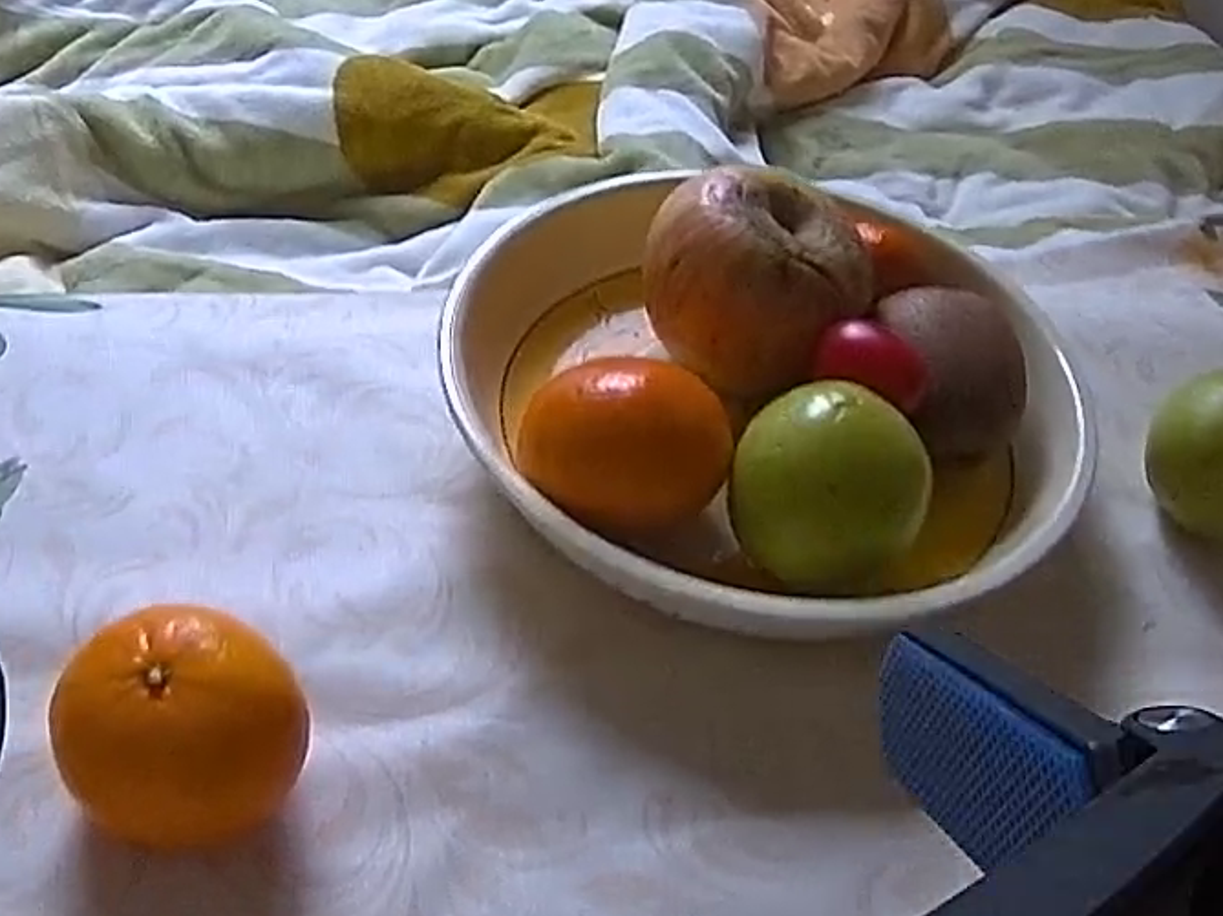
The arm nudges the tiny red fruit at pixel (861, 351) directly toward the small orange at pixel (627, 443). In which image direction does the tiny red fruit at pixel (861, 351) move, right or left?
left
To bring the tiny red fruit at pixel (861, 351) toward the small orange at pixel (627, 443), should the gripper drag it leftward in the image?
yes
